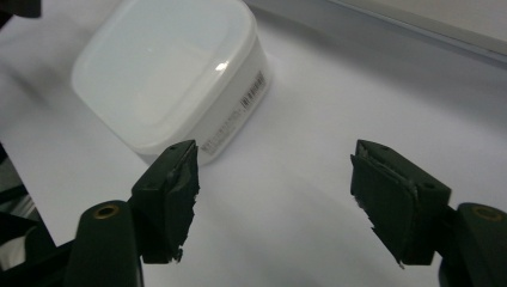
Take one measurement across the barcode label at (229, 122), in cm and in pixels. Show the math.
Physical size ≈ 6.7 cm
Endpoints: (206, 153), (264, 78)
Apparent size = √((264 − 206)² + (153 − 78)²) = 95 px
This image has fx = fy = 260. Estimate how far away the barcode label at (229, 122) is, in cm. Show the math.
Depth = focal length × physical size ÷ apparent size = 260 × 6.7 ÷ 95 = 18.3 cm
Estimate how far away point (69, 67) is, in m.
0.306
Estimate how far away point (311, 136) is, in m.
0.185
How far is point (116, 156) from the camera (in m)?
0.239
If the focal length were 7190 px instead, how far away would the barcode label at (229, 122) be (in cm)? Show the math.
Depth = focal length × physical size ÷ apparent size = 7190 × 6.7 ÷ 95 = 507.1 cm
